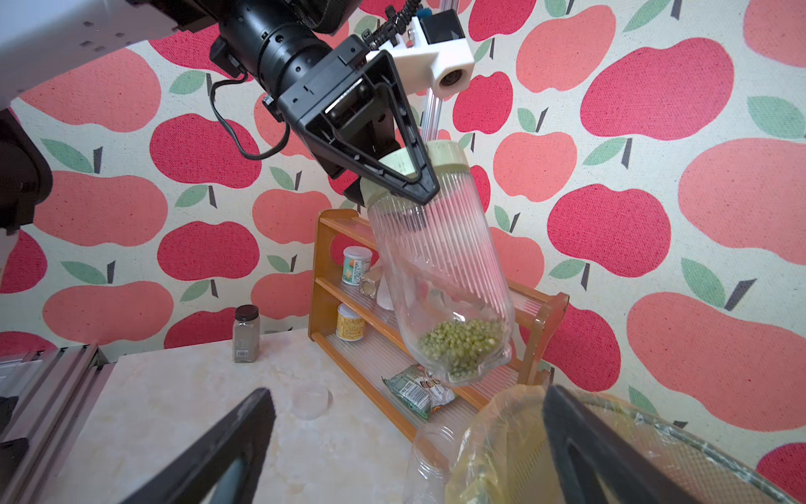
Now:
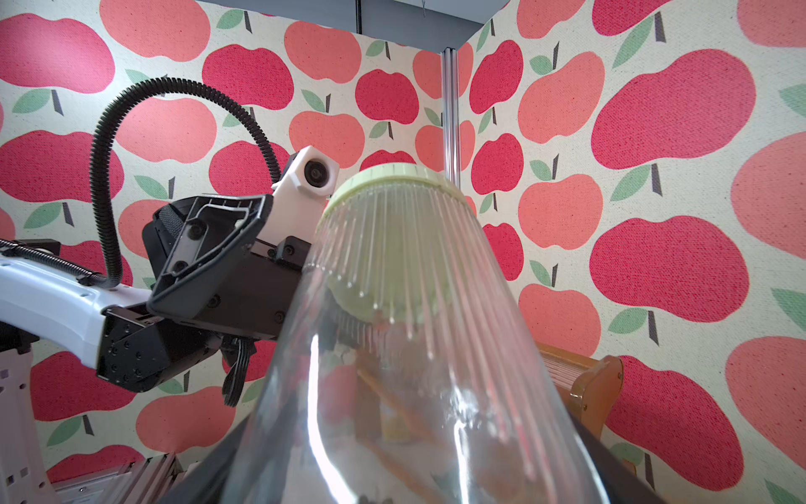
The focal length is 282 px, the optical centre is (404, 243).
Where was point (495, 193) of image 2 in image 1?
[475, 133]
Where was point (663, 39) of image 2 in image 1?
[676, 16]
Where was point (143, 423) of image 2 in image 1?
[53, 311]
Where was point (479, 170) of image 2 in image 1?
[463, 105]
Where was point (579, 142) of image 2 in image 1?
[570, 101]
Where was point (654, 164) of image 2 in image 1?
[630, 138]
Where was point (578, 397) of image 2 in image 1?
[540, 322]
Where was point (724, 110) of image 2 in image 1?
[701, 103]
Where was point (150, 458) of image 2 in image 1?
[64, 347]
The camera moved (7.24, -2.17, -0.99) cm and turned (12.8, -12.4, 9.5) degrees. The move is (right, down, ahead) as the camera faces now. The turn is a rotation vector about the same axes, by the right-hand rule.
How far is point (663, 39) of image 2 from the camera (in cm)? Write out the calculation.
In image 1: (676, 16)
Lens distortion: small, but non-square pixels can throw off triangulation
Estimated depth ≈ 40.8 cm
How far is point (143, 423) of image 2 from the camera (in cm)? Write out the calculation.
In image 1: (53, 311)
Lens distortion: small, but non-square pixels can throw off triangulation
Estimated depth ≈ 61.5 cm
